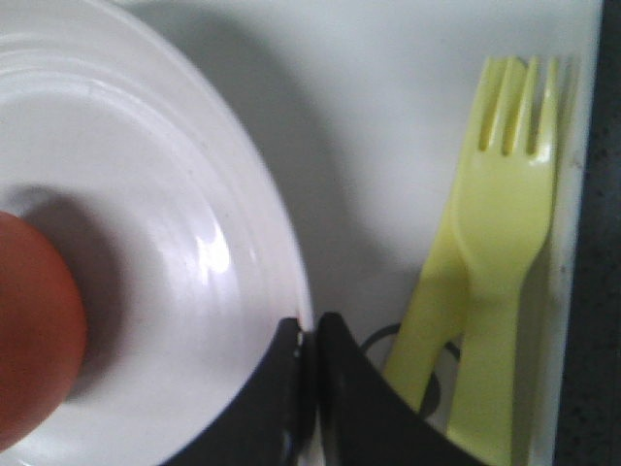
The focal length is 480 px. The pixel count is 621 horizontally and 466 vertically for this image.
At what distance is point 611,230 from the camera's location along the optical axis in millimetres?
129

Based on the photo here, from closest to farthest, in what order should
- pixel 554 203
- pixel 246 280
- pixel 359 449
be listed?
pixel 359 449 → pixel 554 203 → pixel 246 280

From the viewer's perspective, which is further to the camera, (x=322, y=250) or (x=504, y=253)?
(x=322, y=250)

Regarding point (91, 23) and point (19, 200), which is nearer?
point (91, 23)

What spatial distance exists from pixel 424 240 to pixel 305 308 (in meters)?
0.042

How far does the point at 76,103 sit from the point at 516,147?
133 millimetres

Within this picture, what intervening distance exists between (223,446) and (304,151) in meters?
0.106

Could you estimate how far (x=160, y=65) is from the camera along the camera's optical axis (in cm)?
13.7

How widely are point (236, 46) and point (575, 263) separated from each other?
0.419 feet

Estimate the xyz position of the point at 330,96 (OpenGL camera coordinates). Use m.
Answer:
(0.007, 0.040, -0.155)

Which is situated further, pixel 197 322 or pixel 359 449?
pixel 197 322

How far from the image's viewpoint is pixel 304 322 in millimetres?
117

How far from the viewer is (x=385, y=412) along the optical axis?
73 mm

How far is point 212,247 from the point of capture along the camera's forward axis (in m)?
0.147

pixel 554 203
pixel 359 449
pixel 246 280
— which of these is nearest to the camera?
pixel 359 449

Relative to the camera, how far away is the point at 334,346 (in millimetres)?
96

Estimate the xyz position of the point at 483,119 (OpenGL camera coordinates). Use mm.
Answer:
(48, 28, -130)

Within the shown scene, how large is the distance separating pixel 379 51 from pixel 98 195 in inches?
3.98

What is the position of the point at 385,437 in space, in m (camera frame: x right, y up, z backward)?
(0.011, -0.030, -0.066)

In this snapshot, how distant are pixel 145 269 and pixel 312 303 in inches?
2.17

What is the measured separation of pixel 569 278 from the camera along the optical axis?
0.389 feet

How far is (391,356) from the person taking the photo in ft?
0.447

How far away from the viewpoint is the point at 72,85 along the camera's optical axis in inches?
6.02
